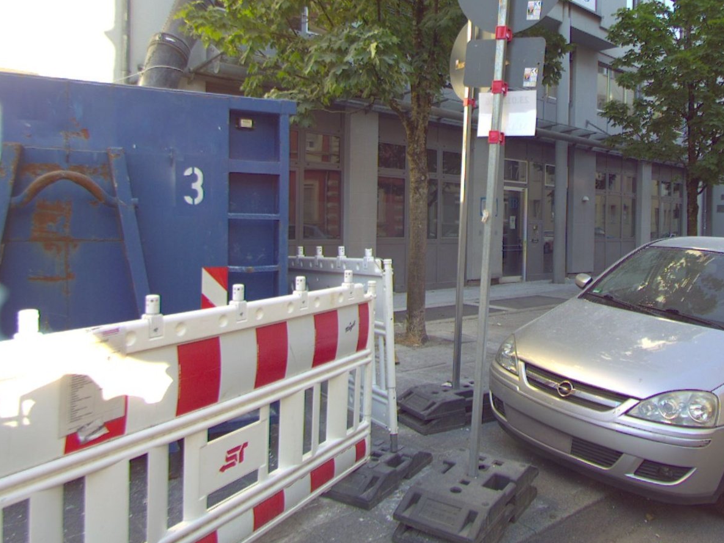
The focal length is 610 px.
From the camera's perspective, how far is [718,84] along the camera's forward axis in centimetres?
985

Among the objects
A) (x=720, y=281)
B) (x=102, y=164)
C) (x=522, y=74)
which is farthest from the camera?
(x=720, y=281)

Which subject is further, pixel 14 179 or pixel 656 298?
pixel 656 298

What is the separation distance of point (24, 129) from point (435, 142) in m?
10.2

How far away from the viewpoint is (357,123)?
11.2 meters

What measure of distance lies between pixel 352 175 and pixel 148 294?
814 centimetres

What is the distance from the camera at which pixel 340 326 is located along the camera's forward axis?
8.06 metres

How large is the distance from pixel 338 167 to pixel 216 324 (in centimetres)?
436

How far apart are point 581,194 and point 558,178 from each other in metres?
2.03

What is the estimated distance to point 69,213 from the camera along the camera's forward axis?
3294 millimetres

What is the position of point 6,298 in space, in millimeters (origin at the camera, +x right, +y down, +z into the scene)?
(-1761, 123, 3231)

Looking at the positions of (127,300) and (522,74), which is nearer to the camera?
(522,74)

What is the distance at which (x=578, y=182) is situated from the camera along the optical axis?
1580 centimetres

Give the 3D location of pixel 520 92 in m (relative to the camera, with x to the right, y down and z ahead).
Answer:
(0.78, -0.85, 2.88)

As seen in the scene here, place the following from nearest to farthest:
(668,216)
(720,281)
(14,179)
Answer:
(14,179) → (720,281) → (668,216)

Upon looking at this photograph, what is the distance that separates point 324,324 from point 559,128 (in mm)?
8767

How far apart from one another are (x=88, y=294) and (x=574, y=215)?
14457 millimetres

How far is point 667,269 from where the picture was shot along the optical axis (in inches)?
171

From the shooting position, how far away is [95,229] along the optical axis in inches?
132

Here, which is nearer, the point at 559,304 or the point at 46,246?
the point at 46,246

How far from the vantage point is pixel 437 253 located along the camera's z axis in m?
13.0

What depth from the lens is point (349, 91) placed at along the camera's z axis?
6189 millimetres

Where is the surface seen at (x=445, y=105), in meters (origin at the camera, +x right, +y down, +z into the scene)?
(1.56, -2.98, 11.05)
